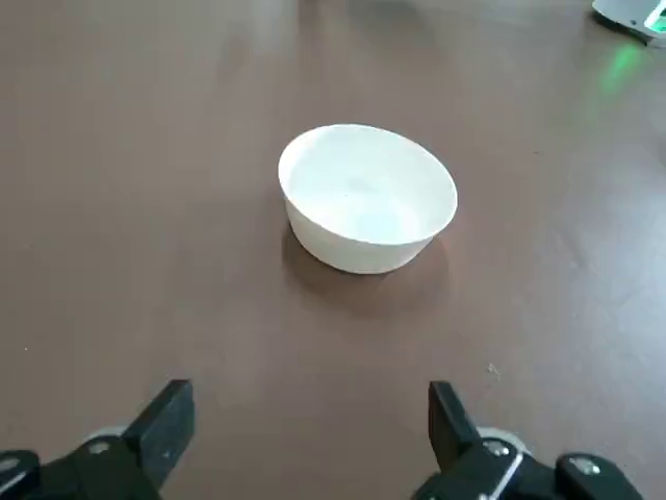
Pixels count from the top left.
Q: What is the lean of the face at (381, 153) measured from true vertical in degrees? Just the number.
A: 29
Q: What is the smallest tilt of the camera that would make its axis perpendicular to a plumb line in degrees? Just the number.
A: 49
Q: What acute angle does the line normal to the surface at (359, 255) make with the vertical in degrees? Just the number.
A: 78
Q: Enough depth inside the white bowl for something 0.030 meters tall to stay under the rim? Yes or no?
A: yes
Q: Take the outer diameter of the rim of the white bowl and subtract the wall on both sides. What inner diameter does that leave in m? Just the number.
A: 0.114
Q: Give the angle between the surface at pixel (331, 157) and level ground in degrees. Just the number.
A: 61
